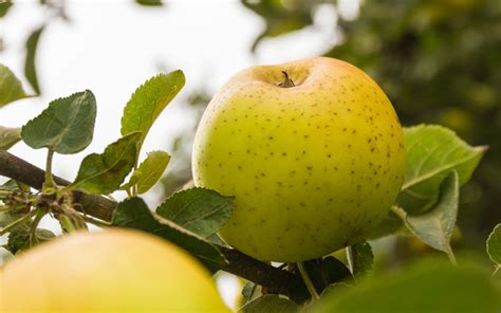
How far should the jaws open to grab the yellow-green apple at (x=300, y=157)? A rough figure will do. Say it as you would aloud. Eight centimetres.
Work out how far the green leaf at (x=167, y=232) is from the camera's viewpoint. A rough figure will do. Say it as you would aloud. Forty-one centimetres.
I'm wondering how far the green leaf at (x=167, y=232) is from the yellow-green apple at (x=300, y=157). A rough figure will do. Say it as you would aloud. Seven centimetres.
